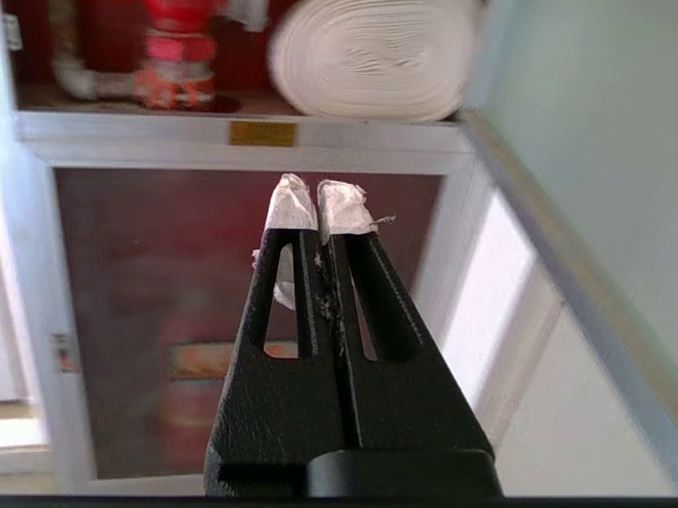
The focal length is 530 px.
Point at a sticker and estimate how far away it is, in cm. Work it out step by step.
Position in the image: (273, 134)
Opposite edges: (229, 132), (295, 135)
Span in the image = √((295 - 229)² + (135 - 132)²) = 66 px
Actual span ≈ 8.6 cm
Depth = focal length × actual span / span in the image = 530 × 8.6 / 66 = 69.1 cm
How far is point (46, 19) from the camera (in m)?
0.697
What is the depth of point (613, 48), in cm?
42.3
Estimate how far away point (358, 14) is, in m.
0.667
